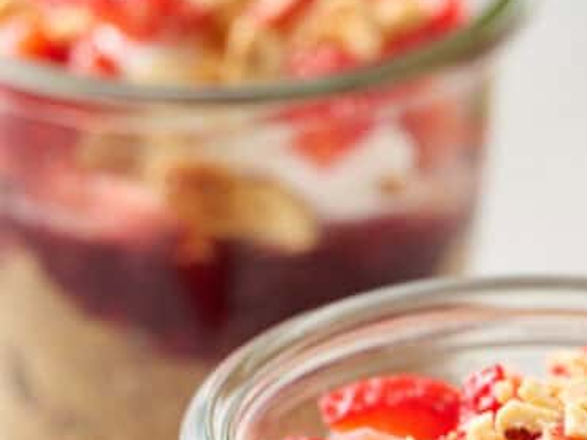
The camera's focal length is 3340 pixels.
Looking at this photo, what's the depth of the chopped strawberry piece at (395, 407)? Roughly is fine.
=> 449 mm
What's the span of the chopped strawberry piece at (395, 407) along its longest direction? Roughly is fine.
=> 19 mm
